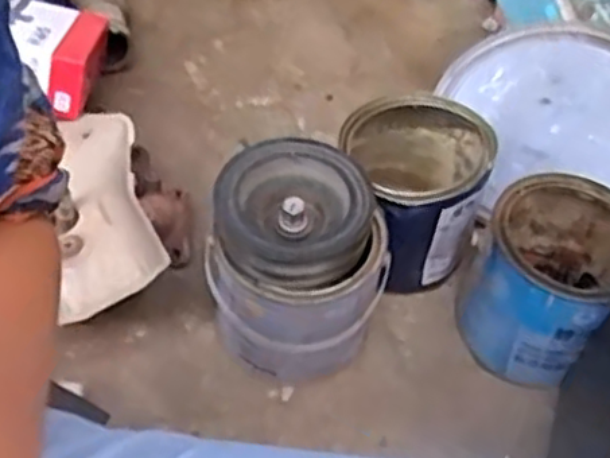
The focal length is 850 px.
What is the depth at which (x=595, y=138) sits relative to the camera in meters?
1.010

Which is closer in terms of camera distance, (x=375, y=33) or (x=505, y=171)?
(x=505, y=171)

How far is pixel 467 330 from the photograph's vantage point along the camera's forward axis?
2.900 feet

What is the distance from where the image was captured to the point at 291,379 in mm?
857

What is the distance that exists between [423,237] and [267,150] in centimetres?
19.3

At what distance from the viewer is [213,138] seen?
1.091 meters

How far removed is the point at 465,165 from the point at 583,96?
0.191m

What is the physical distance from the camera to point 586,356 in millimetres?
805

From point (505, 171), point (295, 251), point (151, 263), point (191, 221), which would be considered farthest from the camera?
point (505, 171)

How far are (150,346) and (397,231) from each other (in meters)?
0.283

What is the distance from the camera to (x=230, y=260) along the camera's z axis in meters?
0.762

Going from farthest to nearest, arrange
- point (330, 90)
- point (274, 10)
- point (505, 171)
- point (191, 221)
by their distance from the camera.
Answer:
point (274, 10), point (330, 90), point (505, 171), point (191, 221)

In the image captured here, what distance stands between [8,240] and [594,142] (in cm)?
82.6

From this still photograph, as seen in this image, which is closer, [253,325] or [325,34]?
[253,325]

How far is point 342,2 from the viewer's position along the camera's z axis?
133.0cm

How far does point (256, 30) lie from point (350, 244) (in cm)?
59.6

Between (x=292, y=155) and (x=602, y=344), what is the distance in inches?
13.08

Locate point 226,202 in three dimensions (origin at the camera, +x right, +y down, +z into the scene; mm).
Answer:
(-69, -23, 754)

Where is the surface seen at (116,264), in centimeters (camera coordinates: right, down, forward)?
(-17.5, 3.3, 79.0)

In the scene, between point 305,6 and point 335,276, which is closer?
point 335,276

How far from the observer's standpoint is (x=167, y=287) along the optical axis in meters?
0.906

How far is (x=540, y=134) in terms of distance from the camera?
103.5cm

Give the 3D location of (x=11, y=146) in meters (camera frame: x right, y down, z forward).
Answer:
(-0.097, -0.027, 0.282)
